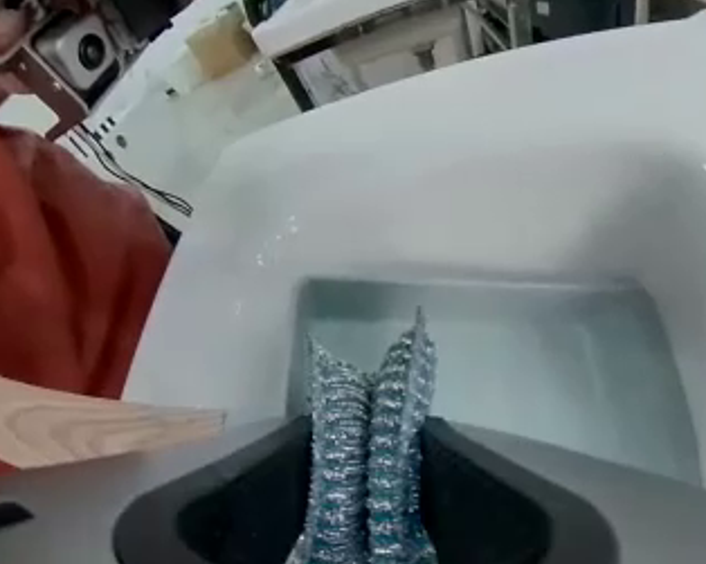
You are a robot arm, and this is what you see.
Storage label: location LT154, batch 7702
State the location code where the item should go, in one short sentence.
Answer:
The item should go to location LT154.
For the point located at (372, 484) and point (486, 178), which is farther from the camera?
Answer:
Point (486, 178)
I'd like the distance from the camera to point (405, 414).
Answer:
9.5 centimeters
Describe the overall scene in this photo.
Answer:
A gripper with two shiny, ridged silver fingers points toward a smooth white surface with a recessed, basin-like area. A red fabric-like area and the end of a light wooden piece are at the left. Behind the white surface is a cluttered room with cables, a camera-like device and metal-framed furniture.
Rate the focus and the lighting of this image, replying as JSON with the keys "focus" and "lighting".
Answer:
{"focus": "somewhat soft", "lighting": "bright enough to see clearly"}
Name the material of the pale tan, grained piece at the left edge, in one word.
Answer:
Wood
